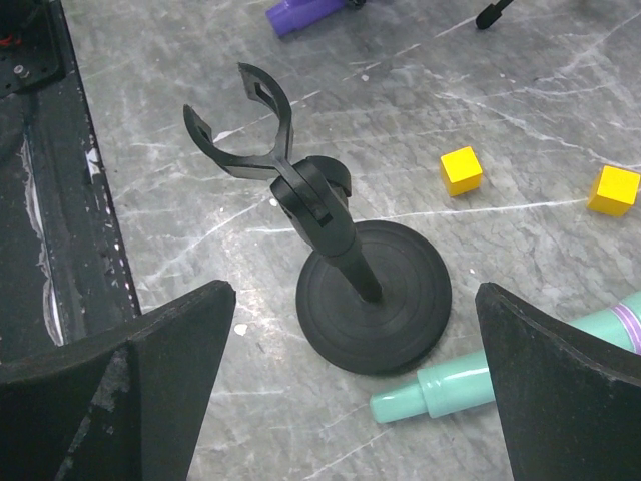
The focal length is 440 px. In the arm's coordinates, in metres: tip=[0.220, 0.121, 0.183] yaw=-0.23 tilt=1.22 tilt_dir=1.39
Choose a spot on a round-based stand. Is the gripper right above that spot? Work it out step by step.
Round-based stand: pixel (374, 338)
Spot straight below the gripper: (392, 345)
Gap right in the image ~ -0.013 m
Gap up in the image ~ 0.005 m
Image right, in the arm's axes = (cos(yaw), sin(yaw)) = (cos(-0.23), sin(-0.23)) = (0.974, -0.228)
Image up, in the arm's axes = (-sin(yaw), cos(yaw)) = (0.228, 0.974)
Move = gap right * image right + gap up * image up = -0.013 * (0.974, -0.228) + 0.005 * (0.228, 0.974) = (-0.012, 0.008) m
New position = tip + move = (0.220, 0.121) + (-0.012, 0.008) = (0.208, 0.129) m
Distance to move = sqrt((-0.012)**2 + 0.008**2) = 0.014 m
Lined up (within 0.02 m)? 0.014 < 0.02, so yes
